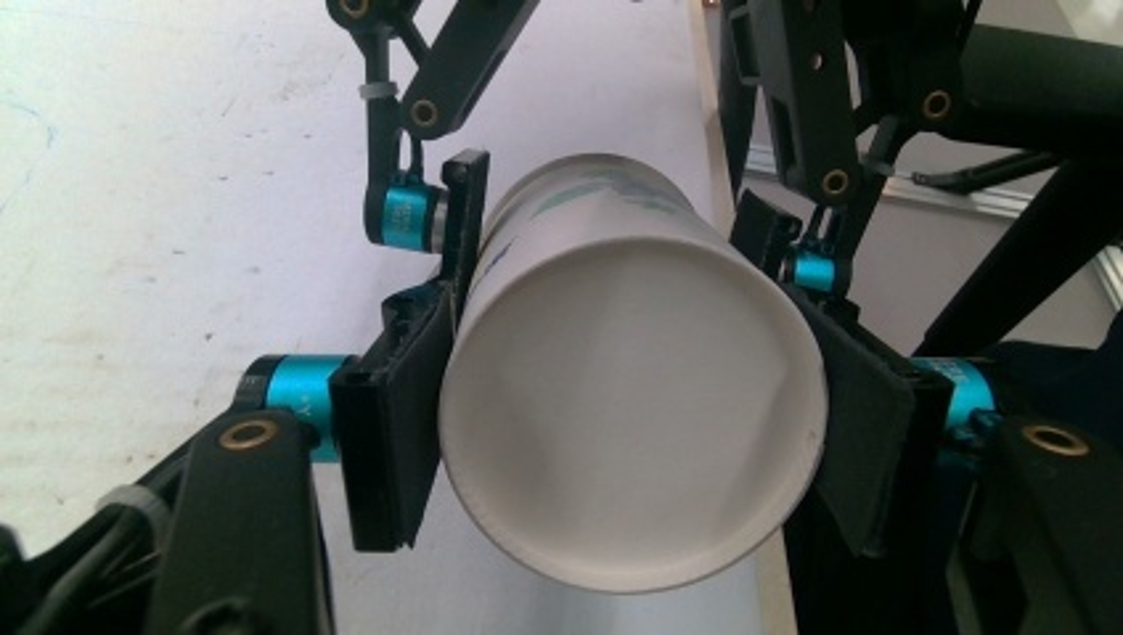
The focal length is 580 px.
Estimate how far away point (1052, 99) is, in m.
0.28
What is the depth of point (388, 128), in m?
0.12
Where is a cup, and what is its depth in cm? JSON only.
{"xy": [634, 398], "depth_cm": 8.1}
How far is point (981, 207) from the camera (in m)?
1.17
